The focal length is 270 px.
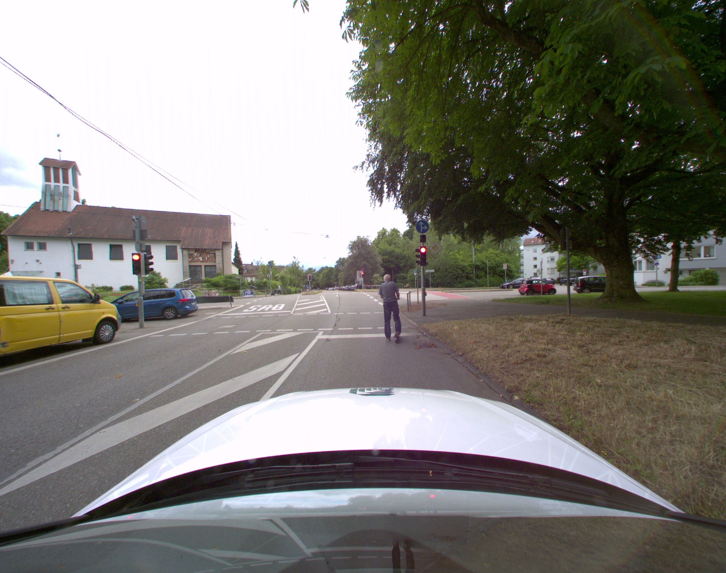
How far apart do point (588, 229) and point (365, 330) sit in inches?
536

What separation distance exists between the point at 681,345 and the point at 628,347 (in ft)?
2.16

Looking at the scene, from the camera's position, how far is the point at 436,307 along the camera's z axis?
15492 mm

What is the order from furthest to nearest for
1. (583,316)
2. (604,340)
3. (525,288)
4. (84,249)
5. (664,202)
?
1. (84,249)
2. (525,288)
3. (664,202)
4. (583,316)
5. (604,340)

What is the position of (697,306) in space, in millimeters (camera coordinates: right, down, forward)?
(11340, 724, 9341)

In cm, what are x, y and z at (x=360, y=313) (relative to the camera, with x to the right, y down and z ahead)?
(-42, 146, 1414)

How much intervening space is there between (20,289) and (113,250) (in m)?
44.3

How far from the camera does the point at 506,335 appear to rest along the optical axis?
19.4 ft

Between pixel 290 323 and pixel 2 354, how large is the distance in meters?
6.84

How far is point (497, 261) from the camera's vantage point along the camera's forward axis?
140 feet

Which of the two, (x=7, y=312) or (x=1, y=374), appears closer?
(x=1, y=374)

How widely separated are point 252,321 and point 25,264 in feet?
151

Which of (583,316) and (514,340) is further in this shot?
(583,316)

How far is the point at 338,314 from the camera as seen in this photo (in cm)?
1365

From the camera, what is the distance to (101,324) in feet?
26.1

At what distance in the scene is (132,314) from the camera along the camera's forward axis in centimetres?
1345

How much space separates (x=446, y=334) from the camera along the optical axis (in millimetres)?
6839

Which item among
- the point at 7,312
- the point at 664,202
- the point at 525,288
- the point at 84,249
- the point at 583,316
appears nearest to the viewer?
the point at 7,312

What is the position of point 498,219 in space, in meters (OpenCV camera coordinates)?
(7.70, -3.82, 16.06)

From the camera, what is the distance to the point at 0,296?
5694mm

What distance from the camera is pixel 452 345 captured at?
5.99 meters

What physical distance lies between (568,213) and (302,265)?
53.2 m

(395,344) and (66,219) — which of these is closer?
(395,344)
